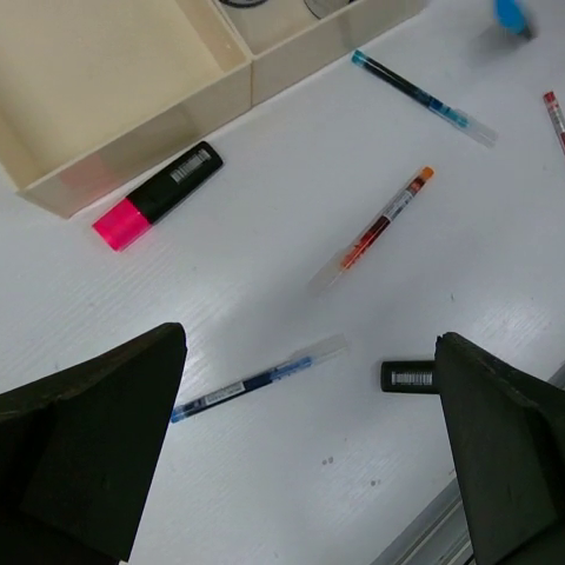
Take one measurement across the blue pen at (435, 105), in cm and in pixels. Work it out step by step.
True span ≈ 14.1 cm
Edges: (353, 56), (494, 141)
Span in pixels = √((494 − 353)² + (141 − 56)²) = 165 px
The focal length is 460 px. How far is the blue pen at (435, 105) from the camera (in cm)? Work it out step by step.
Depth = focal length × true span / span in pixels = 460 × 14.1 / 165 = 39.3 cm
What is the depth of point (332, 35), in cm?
33.9
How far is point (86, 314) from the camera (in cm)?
33.7
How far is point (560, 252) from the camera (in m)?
0.404
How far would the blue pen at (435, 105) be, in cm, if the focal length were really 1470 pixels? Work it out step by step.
Depth = focal length × true span / span in pixels = 1470 × 14.1 / 165 = 125.6 cm
